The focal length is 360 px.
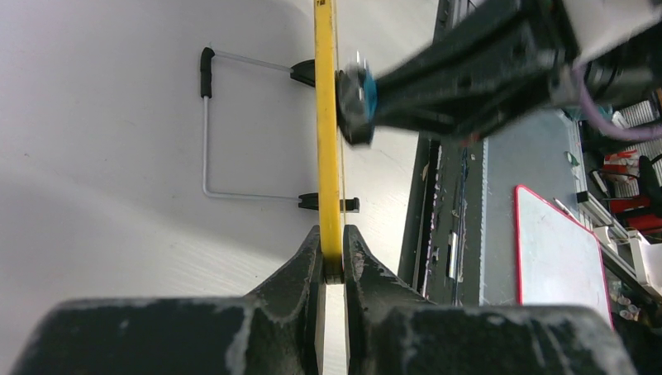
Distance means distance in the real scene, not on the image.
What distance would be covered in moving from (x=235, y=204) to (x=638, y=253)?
1075 millimetres

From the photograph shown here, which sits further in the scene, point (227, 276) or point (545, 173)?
point (545, 173)

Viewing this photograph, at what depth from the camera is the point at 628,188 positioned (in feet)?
11.840

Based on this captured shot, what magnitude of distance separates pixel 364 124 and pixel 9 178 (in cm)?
24.0

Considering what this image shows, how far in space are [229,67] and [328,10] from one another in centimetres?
26.8

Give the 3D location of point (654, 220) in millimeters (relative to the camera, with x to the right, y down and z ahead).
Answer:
(3049, 316, 3261)

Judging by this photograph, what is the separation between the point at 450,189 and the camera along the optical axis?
1.803 ft

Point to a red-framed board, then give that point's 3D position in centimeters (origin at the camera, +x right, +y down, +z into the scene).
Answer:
[558, 253], at (45.2, 13.1, 69.3)

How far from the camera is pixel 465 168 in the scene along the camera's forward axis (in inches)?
23.30

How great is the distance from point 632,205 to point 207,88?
443.7 cm

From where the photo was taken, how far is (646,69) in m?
0.202

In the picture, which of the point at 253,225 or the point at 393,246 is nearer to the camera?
the point at 253,225

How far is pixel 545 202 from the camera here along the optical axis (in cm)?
72.3

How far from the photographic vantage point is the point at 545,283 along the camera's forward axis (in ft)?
2.059

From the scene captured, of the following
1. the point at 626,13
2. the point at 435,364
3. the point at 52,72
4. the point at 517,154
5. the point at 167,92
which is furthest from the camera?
the point at 517,154

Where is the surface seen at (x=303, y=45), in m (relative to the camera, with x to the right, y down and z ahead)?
(-0.034, -0.179, 0.448)

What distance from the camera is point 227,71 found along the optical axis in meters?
0.370

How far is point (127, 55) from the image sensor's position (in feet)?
1.030
